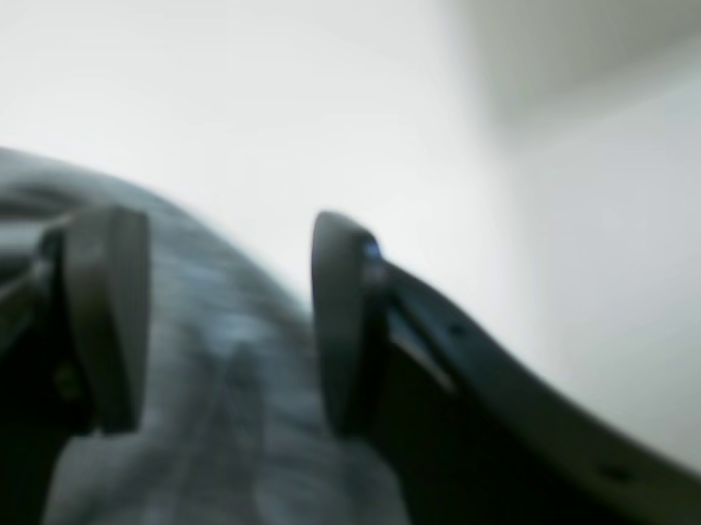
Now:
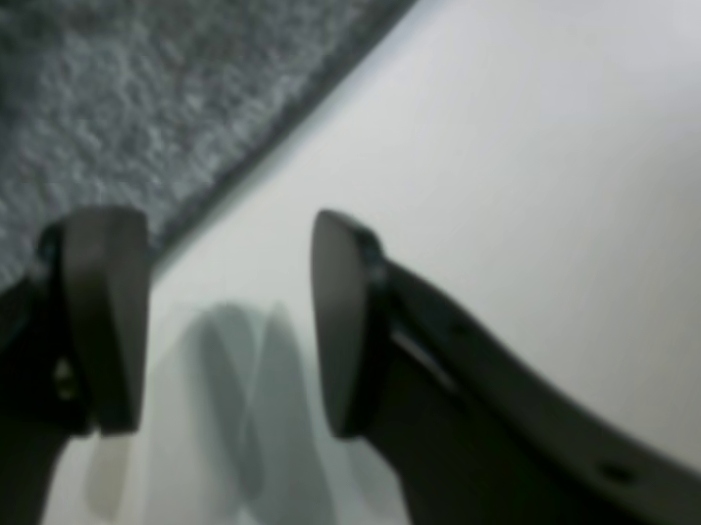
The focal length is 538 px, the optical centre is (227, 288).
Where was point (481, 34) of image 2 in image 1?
out of view
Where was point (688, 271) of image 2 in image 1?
out of view
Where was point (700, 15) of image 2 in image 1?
out of view
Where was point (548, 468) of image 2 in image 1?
on the gripper
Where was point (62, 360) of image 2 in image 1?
on the gripper
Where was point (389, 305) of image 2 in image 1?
on the gripper
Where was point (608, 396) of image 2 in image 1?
out of view
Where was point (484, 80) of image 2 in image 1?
out of view
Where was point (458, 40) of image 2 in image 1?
out of view
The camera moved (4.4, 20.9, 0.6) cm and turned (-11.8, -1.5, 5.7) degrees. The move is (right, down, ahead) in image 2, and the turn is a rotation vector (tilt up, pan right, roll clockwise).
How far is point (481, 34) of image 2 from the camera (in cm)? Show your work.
In image 1: out of view, so can't triangulate
Depth ≈ 13.7 cm
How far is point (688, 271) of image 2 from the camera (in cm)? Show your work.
In image 1: out of view, so can't triangulate
Depth ≈ 12.8 cm
